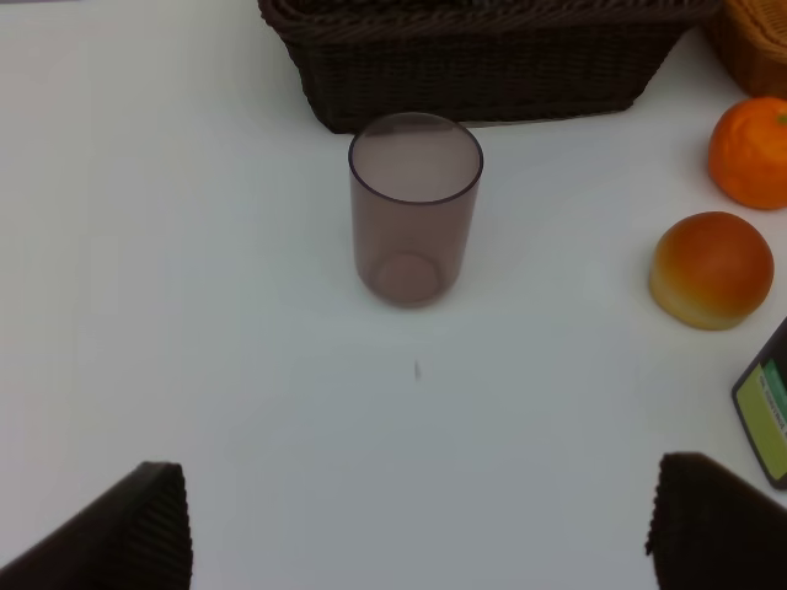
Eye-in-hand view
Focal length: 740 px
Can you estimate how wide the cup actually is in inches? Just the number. 2.5
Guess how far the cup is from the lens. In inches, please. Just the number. 13.9
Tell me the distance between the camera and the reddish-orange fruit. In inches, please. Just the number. 18.5
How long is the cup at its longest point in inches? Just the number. 4.2
